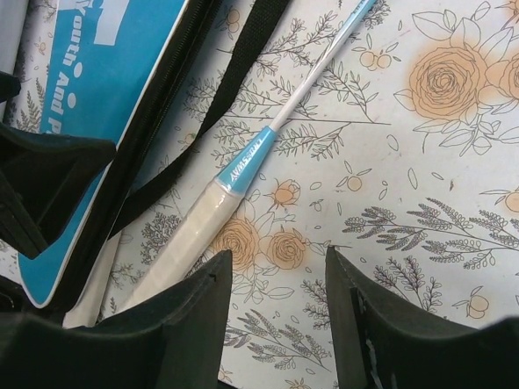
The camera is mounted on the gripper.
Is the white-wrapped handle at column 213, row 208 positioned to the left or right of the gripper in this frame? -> I'm going with left.
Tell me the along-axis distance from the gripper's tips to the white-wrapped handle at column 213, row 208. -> Looks like 7.2cm.
